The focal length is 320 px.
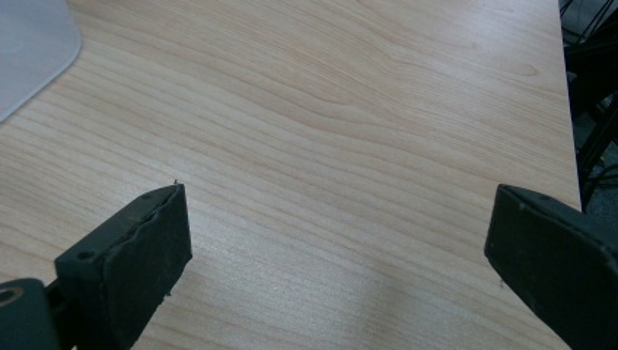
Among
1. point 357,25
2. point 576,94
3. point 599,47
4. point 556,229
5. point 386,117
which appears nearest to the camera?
point 556,229

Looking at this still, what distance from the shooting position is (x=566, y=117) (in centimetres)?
19.0

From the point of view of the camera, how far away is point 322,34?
0.186 meters

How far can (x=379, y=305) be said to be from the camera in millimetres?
116

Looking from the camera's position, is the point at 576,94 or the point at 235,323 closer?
the point at 235,323

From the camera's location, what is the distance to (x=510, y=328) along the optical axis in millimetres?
121

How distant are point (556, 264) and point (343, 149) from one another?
9.4 centimetres

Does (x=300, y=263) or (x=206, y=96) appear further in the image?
(x=206, y=96)

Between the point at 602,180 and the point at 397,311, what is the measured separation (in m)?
1.434

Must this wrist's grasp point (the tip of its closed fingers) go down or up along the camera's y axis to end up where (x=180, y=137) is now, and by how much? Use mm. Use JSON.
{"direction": "up", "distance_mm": 22}

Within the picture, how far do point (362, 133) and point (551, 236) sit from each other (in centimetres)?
9.7

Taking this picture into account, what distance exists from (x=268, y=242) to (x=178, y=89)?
84 mm

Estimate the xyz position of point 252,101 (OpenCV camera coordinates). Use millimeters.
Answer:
(-27, -35, 152)

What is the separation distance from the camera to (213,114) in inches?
5.69

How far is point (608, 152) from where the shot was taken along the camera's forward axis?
49.52 inches

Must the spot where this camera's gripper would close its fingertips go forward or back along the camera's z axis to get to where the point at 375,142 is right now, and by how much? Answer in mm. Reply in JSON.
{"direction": "forward", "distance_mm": 41}

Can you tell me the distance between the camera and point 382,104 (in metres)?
0.167

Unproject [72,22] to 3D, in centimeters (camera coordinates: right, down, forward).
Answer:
(-11.6, -7.4, 15.4)

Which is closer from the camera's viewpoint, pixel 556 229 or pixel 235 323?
pixel 556 229

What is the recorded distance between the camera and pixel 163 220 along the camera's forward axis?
0.073 m

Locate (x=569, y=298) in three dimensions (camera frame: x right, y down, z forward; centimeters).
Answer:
(5.4, 2.6, 6.5)

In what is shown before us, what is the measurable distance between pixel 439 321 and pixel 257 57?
0.484 feet

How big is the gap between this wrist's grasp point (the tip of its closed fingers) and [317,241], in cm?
2.3

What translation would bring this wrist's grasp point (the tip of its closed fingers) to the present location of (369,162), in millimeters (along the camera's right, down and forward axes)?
(19, -12, 35)

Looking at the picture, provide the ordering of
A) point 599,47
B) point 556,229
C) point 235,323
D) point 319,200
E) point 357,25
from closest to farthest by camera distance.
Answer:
point 556,229 < point 235,323 < point 319,200 < point 357,25 < point 599,47

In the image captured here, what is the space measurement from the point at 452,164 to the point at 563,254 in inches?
3.71

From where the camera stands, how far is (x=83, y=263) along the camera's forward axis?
53mm
